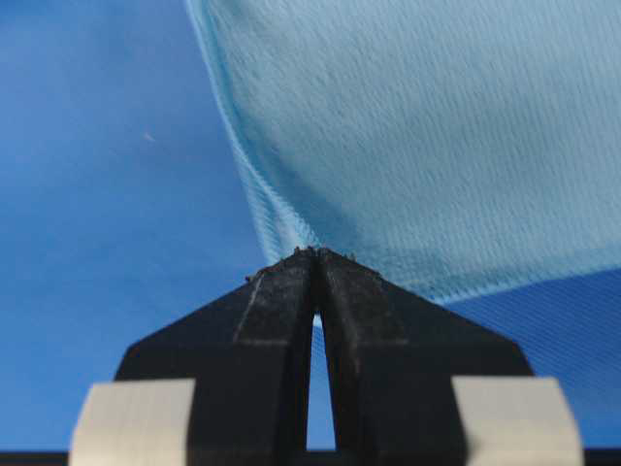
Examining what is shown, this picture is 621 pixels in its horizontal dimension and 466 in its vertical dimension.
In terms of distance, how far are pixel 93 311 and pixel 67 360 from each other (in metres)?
0.024

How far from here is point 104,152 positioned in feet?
0.717

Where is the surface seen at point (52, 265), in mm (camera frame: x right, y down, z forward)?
(-93, 9, 230)

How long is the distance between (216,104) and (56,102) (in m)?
0.062

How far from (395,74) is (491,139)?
0.034 m

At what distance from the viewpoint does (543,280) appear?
18.5 centimetres

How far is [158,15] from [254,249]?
0.083 metres

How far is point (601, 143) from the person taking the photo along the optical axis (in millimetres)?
174

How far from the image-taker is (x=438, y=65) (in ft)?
0.599

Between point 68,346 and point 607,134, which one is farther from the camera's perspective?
point 68,346

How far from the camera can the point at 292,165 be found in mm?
198

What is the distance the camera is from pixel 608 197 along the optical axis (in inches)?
6.94

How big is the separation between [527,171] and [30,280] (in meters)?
0.178

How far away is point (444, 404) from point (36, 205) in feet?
0.638

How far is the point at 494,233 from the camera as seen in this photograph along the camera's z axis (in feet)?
0.617

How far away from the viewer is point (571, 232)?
0.181 meters

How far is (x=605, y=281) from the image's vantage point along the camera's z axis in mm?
181

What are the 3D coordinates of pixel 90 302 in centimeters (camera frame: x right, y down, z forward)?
(-7.8, 2.2, 22.8)

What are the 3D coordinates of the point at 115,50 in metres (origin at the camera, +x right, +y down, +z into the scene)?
(-0.064, -0.064, 0.212)
